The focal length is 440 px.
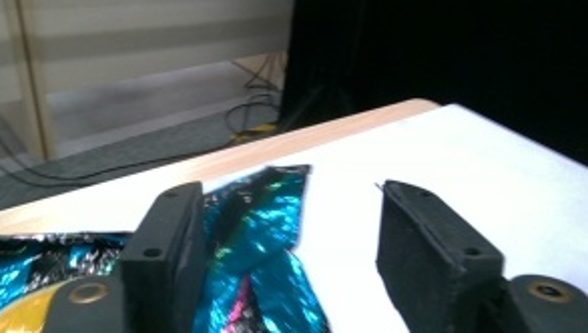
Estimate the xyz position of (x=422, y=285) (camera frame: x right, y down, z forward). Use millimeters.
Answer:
(24, 23, 84)

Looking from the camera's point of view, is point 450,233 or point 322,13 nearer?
point 450,233

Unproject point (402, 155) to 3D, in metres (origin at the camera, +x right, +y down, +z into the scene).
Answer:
(0.116, -0.011, 0.487)

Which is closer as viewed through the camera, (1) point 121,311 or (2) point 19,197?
(1) point 121,311

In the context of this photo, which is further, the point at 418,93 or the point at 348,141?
the point at 418,93

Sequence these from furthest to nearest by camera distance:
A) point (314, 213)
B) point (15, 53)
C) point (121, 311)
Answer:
1. point (15, 53)
2. point (314, 213)
3. point (121, 311)

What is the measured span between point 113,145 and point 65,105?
8.47 inches

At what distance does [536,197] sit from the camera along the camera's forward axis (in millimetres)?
469

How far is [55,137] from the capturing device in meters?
1.425

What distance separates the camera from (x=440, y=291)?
0.257 ft

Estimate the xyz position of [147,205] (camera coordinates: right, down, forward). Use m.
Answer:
(-0.121, 0.032, 0.348)

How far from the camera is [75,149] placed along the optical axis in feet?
4.820

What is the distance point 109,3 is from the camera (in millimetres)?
1323

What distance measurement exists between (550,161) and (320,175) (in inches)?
11.83

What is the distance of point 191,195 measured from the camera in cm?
9.1

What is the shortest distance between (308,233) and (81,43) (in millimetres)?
1262

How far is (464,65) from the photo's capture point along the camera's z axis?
1.404 meters

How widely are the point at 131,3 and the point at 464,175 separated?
126.0 centimetres

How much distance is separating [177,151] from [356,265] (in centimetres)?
135.4

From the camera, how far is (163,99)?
1704 mm

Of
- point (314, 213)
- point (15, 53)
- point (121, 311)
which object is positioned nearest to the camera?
point (121, 311)

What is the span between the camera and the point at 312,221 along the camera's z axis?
1.203 ft

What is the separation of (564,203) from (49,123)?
140.5 centimetres
